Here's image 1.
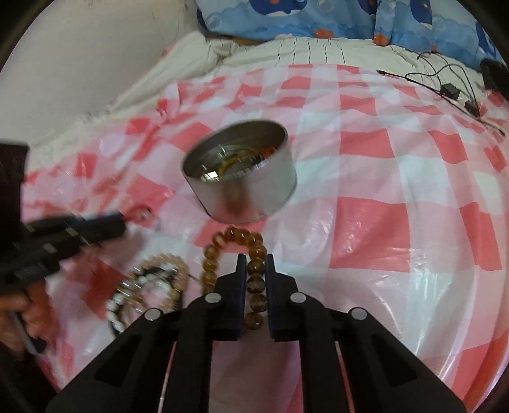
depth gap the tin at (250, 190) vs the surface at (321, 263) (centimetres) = 2.5
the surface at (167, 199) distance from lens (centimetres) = 19.8
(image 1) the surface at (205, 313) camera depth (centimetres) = 6.7
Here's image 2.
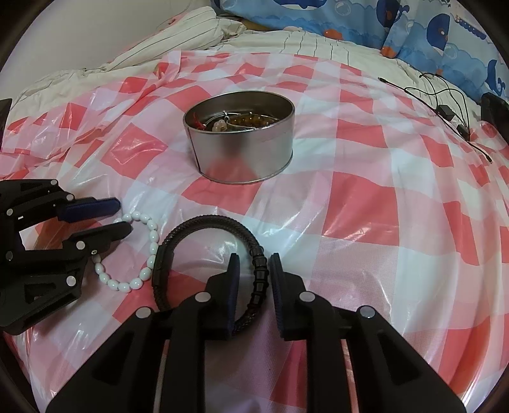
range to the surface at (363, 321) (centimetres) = 6.0
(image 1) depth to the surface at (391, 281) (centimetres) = 9.2
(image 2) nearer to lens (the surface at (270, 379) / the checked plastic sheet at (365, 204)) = surface at (270, 379)
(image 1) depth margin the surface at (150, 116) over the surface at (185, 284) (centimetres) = 25.0
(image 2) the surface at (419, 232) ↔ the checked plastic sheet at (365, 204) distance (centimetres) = 5.0
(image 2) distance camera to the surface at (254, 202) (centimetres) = 13.8
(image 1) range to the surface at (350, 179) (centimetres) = 14.5
